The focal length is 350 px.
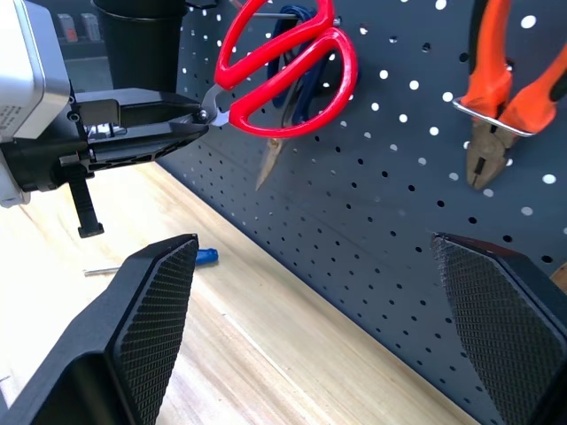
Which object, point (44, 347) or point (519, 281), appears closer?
point (519, 281)

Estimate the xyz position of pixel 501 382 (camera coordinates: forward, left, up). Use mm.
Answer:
(73, -47, -36)

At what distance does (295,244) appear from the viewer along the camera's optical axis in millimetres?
408

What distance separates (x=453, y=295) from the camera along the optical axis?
9.5 cm

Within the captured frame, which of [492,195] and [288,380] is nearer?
[492,195]

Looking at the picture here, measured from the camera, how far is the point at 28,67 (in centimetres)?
12.9

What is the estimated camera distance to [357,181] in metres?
0.300

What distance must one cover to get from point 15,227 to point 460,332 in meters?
0.542

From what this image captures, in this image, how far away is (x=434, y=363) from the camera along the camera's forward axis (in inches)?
12.89

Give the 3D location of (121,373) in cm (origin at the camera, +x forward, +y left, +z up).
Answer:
(6.1, 2.7, -2.8)

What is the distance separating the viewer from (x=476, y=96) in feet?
0.590

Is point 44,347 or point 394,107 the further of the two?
point 44,347

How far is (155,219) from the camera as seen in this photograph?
49.3 cm

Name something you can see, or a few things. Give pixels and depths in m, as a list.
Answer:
- pliers (495, 107): 0.178 m

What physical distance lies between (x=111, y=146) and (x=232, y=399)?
0.238 meters

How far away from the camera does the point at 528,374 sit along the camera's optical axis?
6.6 centimetres

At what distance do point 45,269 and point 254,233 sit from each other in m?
0.252

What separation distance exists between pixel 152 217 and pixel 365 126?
13.37 inches
